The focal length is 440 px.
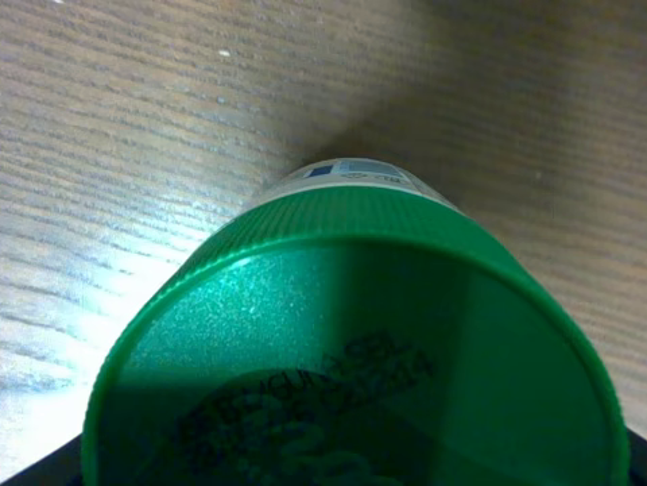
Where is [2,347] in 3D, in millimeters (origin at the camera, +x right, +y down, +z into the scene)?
(-104, 34, 145)

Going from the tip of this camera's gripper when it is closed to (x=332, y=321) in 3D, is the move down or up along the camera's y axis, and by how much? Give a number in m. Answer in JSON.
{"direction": "up", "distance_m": 0.024}

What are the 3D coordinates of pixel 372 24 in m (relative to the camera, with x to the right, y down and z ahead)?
(0.015, -0.067, 0.133)

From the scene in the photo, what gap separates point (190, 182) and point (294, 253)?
93 mm

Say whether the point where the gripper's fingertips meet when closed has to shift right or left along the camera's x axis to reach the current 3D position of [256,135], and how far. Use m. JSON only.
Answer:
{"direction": "left", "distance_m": 0.025}

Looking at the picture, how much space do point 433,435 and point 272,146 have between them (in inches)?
3.97

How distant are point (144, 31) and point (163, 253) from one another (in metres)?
0.067

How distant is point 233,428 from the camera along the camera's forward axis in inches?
2.46

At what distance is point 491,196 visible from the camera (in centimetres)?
14.0

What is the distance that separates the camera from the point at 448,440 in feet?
0.199

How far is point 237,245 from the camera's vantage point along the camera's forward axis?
0.196 ft

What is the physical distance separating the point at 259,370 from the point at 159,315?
0.015 m

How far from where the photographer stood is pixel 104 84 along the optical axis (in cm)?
13.5

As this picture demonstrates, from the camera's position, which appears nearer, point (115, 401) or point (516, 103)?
point (115, 401)

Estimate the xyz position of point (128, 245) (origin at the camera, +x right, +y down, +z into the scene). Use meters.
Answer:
(-0.062, 0.001, 0.142)

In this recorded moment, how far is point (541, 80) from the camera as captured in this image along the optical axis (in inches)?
5.33

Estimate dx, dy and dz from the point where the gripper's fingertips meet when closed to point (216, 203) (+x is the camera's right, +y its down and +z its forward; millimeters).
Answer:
(-38, -47, 45)

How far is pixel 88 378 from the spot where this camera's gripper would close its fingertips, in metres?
0.097

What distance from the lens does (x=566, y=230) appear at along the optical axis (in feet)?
0.466

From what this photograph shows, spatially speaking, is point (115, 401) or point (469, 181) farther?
point (469, 181)

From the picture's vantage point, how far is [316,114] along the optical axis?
5.38 inches

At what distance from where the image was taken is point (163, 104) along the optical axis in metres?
0.136

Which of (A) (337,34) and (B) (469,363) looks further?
(A) (337,34)

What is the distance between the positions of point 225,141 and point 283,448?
0.327 ft
